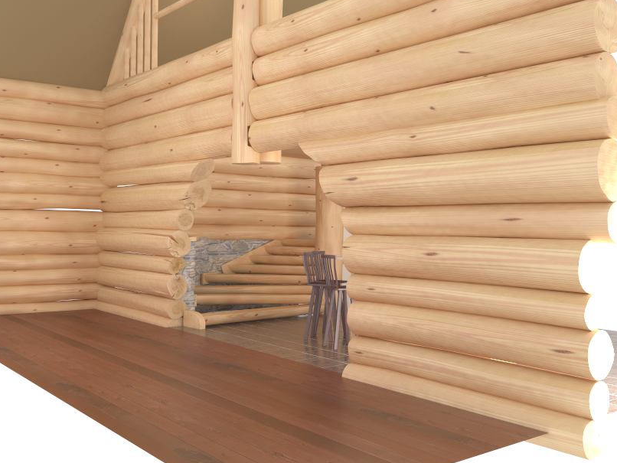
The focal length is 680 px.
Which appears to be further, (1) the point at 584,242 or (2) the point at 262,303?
(2) the point at 262,303

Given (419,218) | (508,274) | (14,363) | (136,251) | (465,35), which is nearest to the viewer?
(508,274)

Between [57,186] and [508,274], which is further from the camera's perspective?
[57,186]

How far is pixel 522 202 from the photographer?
6212 mm

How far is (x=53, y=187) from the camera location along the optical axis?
42.8ft

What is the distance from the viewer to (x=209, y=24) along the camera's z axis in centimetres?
1387

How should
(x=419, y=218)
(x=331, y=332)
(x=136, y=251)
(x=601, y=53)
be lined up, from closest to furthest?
(x=601, y=53) < (x=419, y=218) < (x=331, y=332) < (x=136, y=251)

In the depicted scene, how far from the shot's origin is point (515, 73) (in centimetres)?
617

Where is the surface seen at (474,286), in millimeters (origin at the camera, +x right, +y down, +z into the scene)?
(1594, 528, 6517)

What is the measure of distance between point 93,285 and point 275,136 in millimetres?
6545

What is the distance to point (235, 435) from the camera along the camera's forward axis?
5.50 metres

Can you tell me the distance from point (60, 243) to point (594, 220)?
34.1 feet

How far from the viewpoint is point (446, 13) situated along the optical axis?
268 inches

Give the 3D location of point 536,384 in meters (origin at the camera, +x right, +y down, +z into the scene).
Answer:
(1.98, 1.33, 5.92)

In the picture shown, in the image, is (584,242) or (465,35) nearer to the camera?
(584,242)

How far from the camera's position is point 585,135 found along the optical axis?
570cm

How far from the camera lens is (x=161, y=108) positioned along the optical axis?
11767 mm

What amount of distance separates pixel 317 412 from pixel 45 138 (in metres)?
9.12

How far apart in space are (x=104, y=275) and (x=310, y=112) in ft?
22.2

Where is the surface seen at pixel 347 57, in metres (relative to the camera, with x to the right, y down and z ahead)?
(0.47, -2.07, 8.07)

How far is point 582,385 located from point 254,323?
7.05 meters

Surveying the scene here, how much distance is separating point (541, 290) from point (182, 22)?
32.7ft

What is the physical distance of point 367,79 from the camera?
7617 mm
